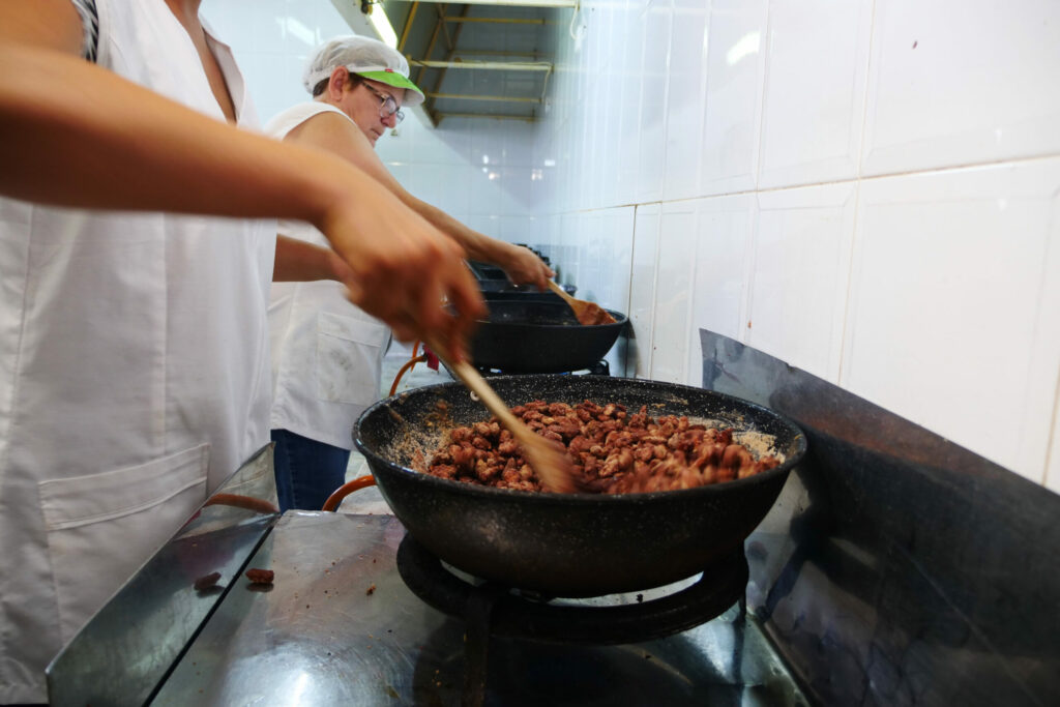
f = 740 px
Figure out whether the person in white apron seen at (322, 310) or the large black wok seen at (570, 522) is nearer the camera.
The large black wok

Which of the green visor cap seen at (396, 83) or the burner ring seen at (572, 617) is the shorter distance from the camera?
The burner ring

